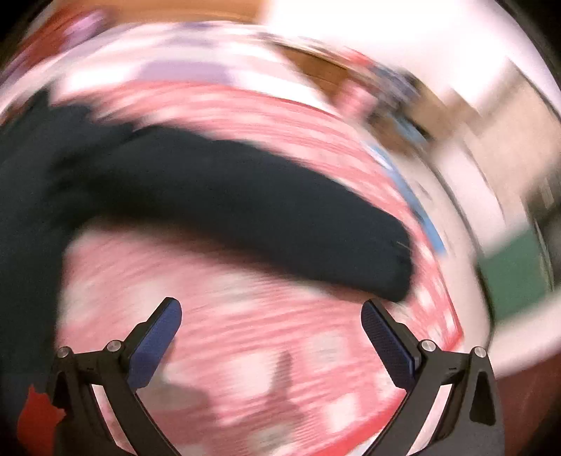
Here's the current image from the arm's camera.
### I need the actual distance from the point at (343, 321) to the point at (392, 110), not the on-screen one.
[1] 53.7 inches [2] 99.1 inches
[2]

### At what distance from the camera does the point at (172, 78) appear?
[1] 14.3 inches [2] 9.6 inches
[1]

### How far away does the point at (425, 135) sit from the point where this was shot?
[1] 82.7 inches [2] 50.3 inches
[1]

